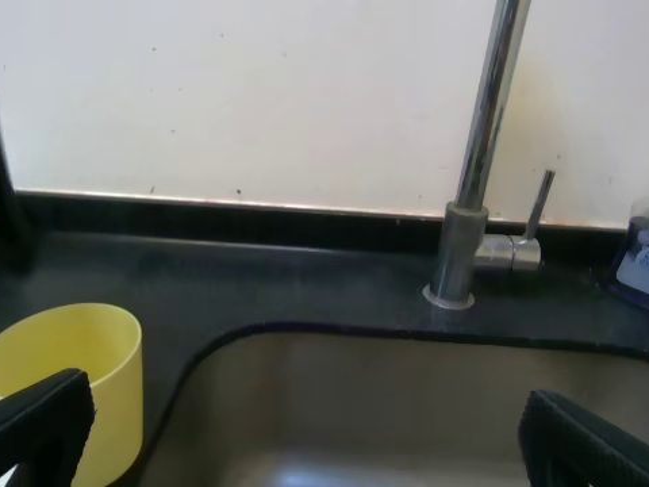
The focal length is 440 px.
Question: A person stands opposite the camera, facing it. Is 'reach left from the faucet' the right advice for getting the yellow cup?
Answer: no

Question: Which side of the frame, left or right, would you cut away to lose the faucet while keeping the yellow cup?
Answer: right

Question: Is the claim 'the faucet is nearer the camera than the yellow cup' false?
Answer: yes

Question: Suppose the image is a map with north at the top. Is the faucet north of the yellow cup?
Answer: yes

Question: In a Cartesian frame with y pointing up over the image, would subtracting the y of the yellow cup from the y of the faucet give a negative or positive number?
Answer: positive

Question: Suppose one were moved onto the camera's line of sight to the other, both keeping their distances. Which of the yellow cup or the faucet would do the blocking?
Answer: the yellow cup

